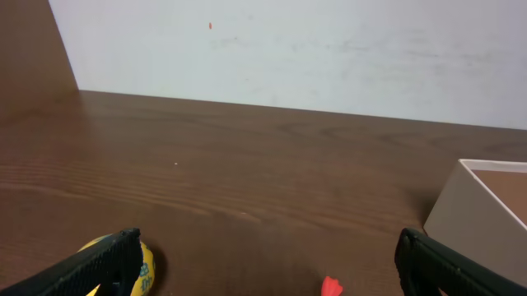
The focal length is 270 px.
Determine whether the box at pixel (x=476, y=220) is positioned to the right of the gripper in the frame. Yes or no? Answer: Yes
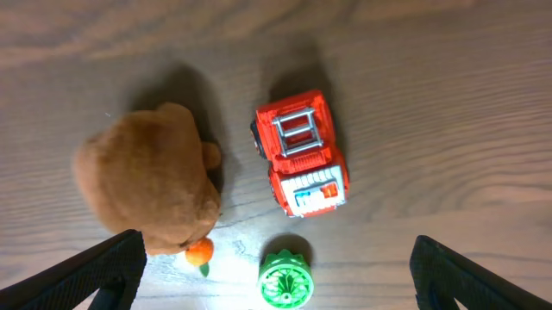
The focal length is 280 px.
Determine whether the red toy truck at pixel (x=291, y=125) is positioned to the right of the gripper in the frame. Yes or no? Answer: Yes
